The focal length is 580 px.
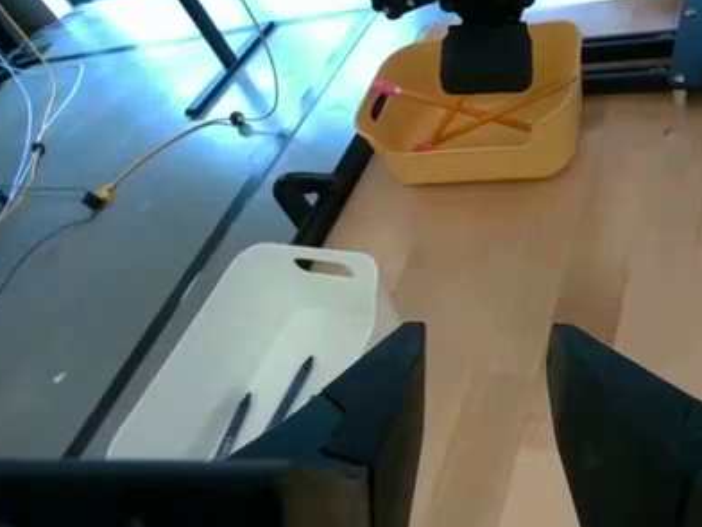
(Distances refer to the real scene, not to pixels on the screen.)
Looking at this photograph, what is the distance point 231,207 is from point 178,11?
214.5cm

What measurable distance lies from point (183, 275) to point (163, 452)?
1679 millimetres

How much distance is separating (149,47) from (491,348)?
12.226 ft

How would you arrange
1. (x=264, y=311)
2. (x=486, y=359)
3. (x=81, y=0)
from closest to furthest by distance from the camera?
(x=486, y=359)
(x=264, y=311)
(x=81, y=0)

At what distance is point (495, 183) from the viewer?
1.741ft

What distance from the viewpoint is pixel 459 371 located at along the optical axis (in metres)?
0.425

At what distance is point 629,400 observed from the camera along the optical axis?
2.74 inches

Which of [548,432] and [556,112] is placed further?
[556,112]

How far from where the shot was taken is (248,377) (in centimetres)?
50.4

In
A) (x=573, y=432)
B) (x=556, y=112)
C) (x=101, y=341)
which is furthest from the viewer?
(x=101, y=341)

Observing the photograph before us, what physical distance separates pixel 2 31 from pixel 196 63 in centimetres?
183.0

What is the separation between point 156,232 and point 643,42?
2040 mm

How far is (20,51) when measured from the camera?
4.249m

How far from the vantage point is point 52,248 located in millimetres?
2559

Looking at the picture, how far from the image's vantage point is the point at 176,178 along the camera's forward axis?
2.498 meters

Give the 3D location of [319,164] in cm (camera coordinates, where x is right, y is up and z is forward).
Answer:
(-10.8, 36.2, 214.8)

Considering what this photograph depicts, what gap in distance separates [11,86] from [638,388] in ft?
15.619

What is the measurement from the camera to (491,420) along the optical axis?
1.282ft

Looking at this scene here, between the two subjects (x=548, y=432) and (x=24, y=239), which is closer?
(x=548, y=432)

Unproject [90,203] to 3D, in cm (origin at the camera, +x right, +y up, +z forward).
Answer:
(-109.3, 25.6, 263.5)

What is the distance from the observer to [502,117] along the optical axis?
0.546m

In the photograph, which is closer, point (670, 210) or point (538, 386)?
point (538, 386)

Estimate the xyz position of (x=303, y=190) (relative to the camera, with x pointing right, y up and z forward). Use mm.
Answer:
(-47, 75, 612)
